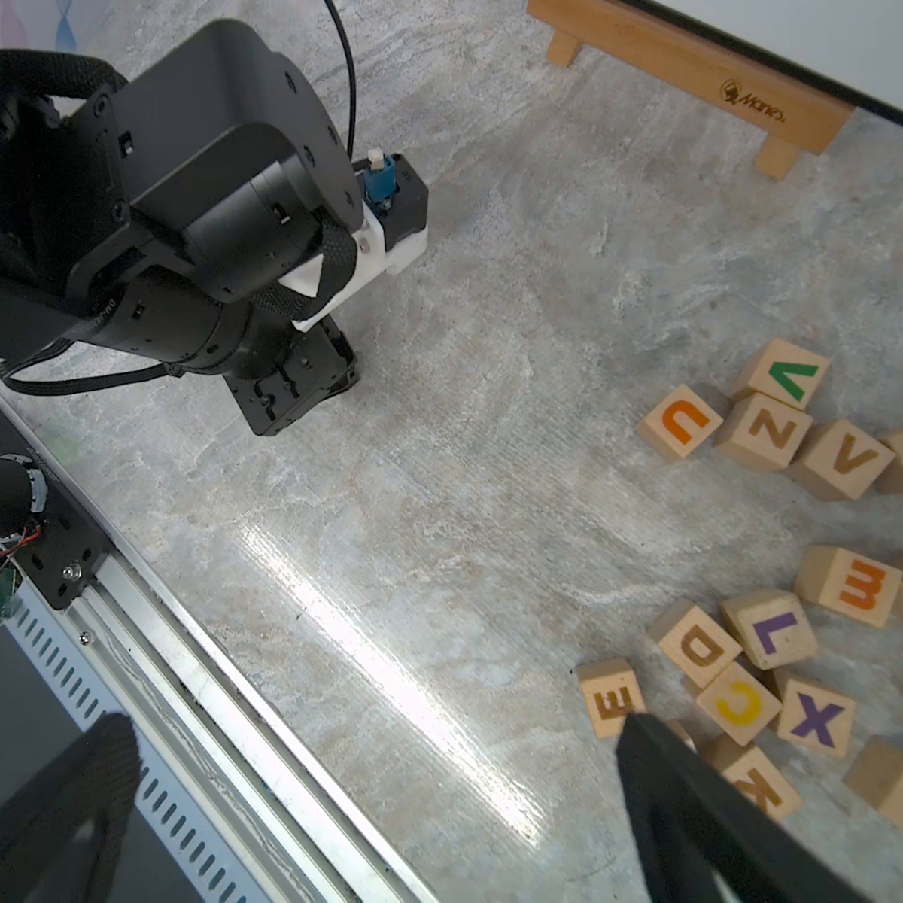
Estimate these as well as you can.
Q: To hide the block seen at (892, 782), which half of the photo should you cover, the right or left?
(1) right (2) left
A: (1) right
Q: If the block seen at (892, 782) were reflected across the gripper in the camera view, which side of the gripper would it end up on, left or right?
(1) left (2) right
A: (1) left
